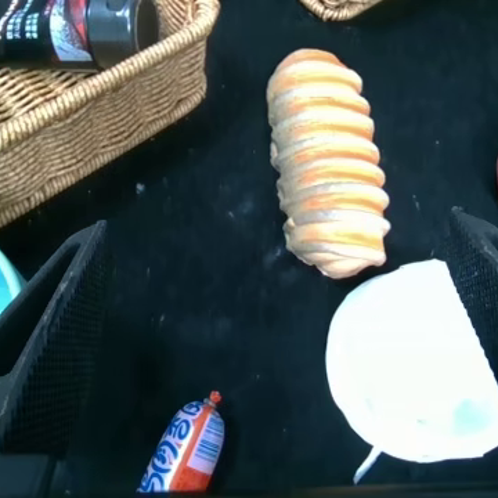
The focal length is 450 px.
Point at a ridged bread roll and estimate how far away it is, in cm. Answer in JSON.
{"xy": [325, 152], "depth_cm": 24.5}
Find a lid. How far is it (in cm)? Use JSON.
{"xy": [122, 20], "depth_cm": 24.3}
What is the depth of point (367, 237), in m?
0.234
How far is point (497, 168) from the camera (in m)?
0.293
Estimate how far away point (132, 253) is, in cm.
25.4
